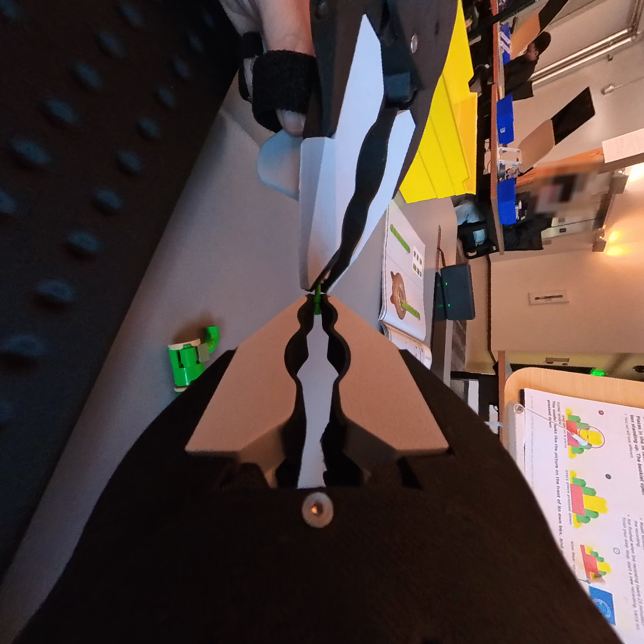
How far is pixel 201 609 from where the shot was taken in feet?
0.13

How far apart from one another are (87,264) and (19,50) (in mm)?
75

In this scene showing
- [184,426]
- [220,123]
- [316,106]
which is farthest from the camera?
[220,123]

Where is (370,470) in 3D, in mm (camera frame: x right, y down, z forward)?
(13, 39, 71)

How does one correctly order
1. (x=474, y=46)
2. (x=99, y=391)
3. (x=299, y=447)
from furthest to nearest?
(x=474, y=46) > (x=299, y=447) > (x=99, y=391)

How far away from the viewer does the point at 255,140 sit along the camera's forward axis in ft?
0.67

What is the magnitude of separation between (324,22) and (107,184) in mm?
103

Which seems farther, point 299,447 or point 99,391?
point 299,447

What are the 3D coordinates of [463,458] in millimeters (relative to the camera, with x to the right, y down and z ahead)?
(33, 31, 62)

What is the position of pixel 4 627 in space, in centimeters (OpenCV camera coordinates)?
(-11.8, 11.3, 10.0)

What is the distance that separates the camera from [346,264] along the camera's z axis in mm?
143

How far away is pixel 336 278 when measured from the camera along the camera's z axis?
147mm

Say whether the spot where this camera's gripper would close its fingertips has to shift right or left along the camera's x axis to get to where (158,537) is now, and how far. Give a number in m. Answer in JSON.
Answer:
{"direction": "left", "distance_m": 0.027}

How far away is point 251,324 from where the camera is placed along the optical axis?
196 millimetres

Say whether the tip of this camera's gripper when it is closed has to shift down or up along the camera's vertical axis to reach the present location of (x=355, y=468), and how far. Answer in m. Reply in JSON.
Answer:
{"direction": "down", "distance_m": 0.151}

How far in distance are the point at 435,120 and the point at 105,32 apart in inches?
12.68

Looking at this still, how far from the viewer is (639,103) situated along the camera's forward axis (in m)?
4.23

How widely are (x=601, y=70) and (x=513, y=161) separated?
17.524ft

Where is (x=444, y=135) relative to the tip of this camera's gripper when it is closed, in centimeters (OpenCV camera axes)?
(15.2, -21.4, 17.7)

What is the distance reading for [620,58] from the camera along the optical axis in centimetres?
457.8

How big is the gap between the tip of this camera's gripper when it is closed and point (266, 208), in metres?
0.10

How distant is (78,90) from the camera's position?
4.23 inches

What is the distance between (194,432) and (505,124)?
10.186 feet

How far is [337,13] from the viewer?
0.09 m

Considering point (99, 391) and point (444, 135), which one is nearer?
point (99, 391)

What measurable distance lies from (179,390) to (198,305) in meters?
0.05
